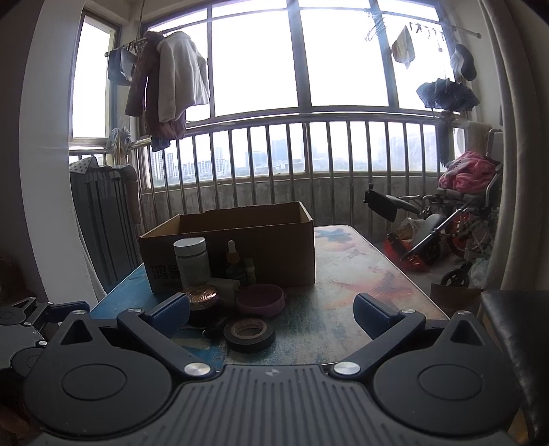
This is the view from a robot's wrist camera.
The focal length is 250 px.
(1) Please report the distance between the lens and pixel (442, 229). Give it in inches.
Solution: Around 38.5 in.
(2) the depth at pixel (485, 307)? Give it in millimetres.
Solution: Depth: 373 mm.
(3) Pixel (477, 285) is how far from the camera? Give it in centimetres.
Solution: It's about 97.1 cm away.
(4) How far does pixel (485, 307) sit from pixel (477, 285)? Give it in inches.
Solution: The distance is about 33.2 in.
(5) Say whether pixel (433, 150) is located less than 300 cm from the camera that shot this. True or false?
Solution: True
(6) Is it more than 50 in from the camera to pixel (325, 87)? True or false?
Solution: True
